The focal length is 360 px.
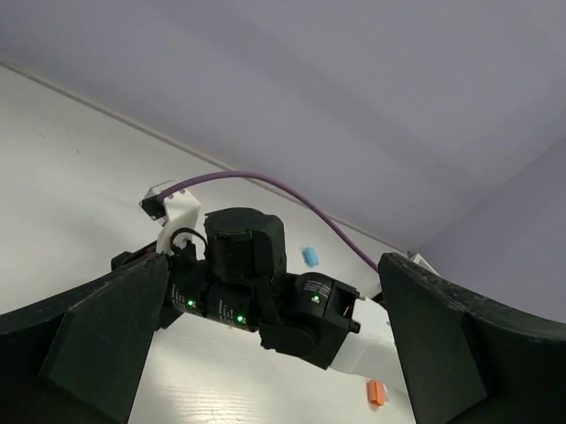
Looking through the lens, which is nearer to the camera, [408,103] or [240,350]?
[240,350]

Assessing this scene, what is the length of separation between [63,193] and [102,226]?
71 mm

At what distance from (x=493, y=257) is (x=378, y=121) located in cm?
49.4

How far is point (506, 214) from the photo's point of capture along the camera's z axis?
0.959 metres

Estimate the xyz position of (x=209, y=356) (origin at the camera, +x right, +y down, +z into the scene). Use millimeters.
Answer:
(-98, 193, 473)

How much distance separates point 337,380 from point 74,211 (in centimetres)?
48.0

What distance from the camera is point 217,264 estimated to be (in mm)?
323

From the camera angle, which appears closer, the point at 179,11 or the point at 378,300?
the point at 179,11

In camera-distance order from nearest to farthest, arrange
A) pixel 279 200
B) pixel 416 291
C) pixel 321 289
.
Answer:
1. pixel 416 291
2. pixel 321 289
3. pixel 279 200

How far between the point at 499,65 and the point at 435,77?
13.9cm

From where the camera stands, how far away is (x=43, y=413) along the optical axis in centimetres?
7.6

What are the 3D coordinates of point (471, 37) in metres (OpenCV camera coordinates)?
(0.374, -0.348, 0.710)

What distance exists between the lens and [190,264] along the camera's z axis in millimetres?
368

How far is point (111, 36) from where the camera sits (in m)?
0.633

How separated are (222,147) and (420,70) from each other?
1.496ft

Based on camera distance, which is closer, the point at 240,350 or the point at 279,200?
the point at 240,350

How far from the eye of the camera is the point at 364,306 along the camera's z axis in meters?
0.346

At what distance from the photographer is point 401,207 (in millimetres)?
1019

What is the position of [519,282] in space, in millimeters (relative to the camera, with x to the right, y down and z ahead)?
(585, 174, 867)

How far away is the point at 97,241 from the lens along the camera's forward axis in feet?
1.602

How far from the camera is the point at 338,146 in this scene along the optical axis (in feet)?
2.793

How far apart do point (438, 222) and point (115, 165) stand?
0.898m

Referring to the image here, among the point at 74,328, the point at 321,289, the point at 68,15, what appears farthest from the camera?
the point at 68,15
